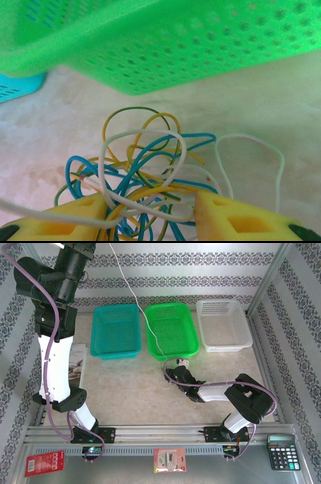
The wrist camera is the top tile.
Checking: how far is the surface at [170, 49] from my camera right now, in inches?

Roughly 4.4 inches.

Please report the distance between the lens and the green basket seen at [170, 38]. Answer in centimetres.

It's 10.3 centimetres away.

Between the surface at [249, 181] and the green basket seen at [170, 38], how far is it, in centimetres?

About 8.8 centimetres.

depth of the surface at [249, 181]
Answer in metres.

Roughly 0.124 metres.

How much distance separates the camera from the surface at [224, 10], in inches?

Estimated at 3.5 inches.

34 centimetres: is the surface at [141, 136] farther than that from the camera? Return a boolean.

False

